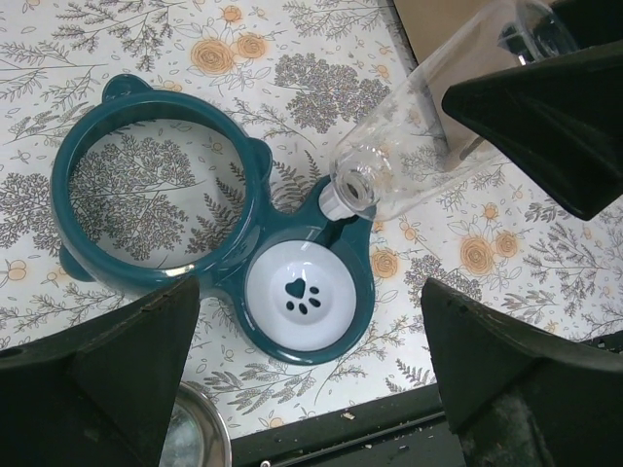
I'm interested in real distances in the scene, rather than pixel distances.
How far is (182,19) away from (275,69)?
0.323 ft

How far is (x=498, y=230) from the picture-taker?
40.3 centimetres

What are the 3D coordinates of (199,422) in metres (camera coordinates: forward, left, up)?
(0.274, 0.083, -0.135)

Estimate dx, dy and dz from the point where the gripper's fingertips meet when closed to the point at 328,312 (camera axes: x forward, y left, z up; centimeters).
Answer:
(15.0, -1.4, -4.0)

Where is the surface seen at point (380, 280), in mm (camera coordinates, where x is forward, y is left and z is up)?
(352, -62, -40)

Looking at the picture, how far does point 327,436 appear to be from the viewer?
1.013 feet

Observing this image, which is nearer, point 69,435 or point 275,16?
point 69,435

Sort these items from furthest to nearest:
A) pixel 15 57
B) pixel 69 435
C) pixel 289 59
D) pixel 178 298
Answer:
pixel 289 59
pixel 15 57
pixel 178 298
pixel 69 435

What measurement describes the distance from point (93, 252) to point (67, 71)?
184 millimetres

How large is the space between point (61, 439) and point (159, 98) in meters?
0.254

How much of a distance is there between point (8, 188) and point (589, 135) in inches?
14.37

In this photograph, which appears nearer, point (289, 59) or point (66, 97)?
point (66, 97)

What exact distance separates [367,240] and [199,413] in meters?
0.181

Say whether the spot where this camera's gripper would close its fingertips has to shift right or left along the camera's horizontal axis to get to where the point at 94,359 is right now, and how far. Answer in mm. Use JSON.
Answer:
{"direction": "left", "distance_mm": 44}

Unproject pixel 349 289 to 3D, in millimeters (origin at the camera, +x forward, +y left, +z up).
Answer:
(307, -30, -42)

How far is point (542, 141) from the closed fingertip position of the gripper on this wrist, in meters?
0.112

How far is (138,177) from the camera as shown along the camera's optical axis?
0.314 metres

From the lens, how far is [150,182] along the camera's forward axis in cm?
31.5

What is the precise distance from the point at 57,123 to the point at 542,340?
361 mm

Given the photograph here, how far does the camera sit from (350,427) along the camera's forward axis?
0.315 m

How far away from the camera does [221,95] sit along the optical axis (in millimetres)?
351

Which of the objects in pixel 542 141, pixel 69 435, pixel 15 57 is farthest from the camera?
pixel 15 57

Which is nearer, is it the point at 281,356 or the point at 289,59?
the point at 281,356

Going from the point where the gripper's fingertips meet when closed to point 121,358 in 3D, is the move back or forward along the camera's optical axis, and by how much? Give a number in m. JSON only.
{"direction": "back", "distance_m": 0.060}

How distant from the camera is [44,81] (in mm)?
311

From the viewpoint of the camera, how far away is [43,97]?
0.308 m

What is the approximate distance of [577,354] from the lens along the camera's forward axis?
0.247 feet
